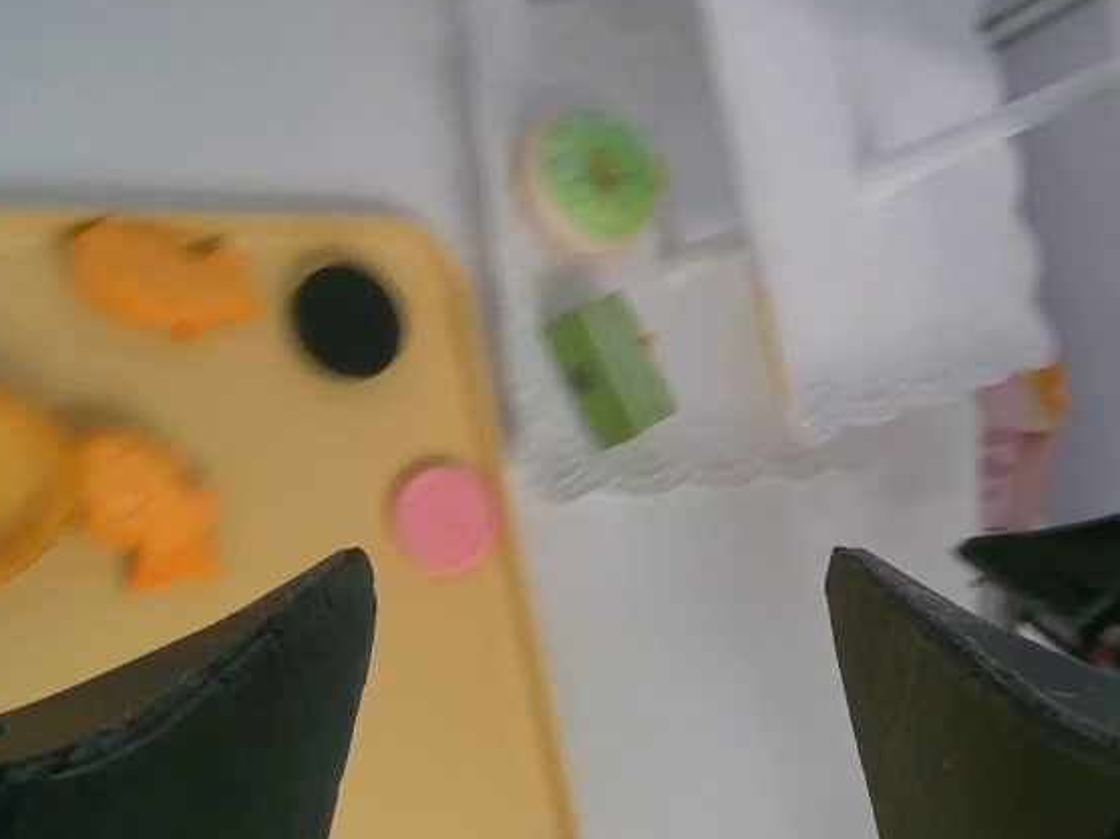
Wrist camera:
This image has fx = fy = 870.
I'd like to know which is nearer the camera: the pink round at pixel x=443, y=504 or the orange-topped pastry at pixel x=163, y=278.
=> I'd say the orange-topped pastry.
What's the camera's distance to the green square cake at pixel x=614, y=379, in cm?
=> It's about 39.5cm away.
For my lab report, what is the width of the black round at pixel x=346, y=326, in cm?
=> Probably around 4.0cm.
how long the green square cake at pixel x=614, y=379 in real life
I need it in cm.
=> I'd say 6.2cm.
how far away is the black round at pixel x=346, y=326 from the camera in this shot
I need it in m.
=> 0.341m from the camera.
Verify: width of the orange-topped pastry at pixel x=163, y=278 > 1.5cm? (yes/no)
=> yes
